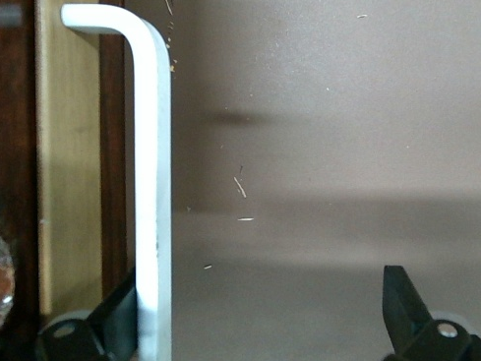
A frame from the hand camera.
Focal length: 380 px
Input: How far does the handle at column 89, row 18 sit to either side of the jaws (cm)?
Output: left 6.1 cm
